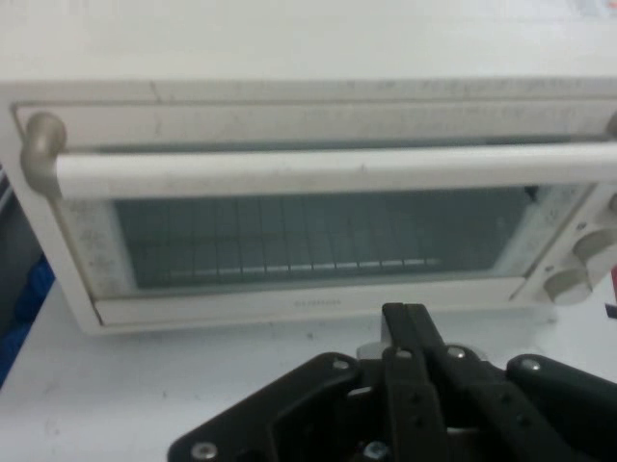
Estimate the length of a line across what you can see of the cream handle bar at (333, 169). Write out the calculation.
Actual size ≈ 32.1 cm
Opposite edges: (21, 154), (583, 182)
Size in the image = √((583 - 21)² + (182 - 154)²) = 563 px
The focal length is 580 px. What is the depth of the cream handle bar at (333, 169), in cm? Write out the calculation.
Distance = focal length × actual size / size in the image = 580 × 32.1 / 563 = 33.1 cm
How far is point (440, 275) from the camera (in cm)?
53.8
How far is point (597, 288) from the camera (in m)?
0.65
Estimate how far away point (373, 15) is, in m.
0.37
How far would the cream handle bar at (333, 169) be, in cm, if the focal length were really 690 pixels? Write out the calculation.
Distance = focal length × actual size / size in the image = 690 × 32.1 / 563 = 39.3 cm
